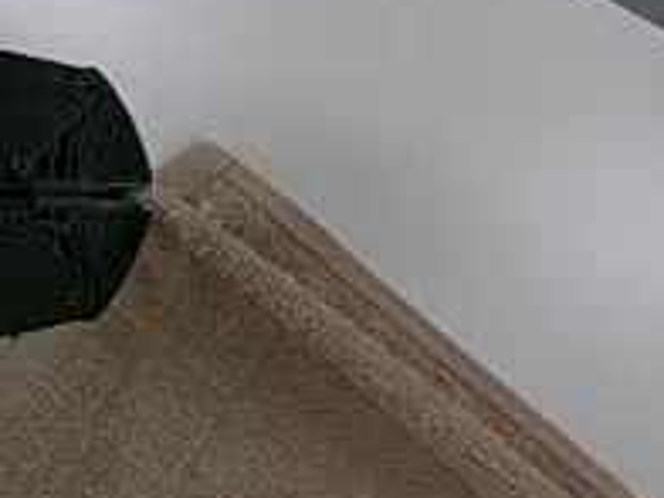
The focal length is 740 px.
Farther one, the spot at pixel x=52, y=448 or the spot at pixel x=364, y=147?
The spot at pixel x=364, y=147.

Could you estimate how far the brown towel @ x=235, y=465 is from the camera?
Approx. 9.0 inches.

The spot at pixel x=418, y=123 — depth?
Approx. 11.0 inches.

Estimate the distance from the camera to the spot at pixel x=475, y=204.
Approx. 10.8 inches.

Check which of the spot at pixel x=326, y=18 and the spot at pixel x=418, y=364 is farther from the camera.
The spot at pixel x=326, y=18.

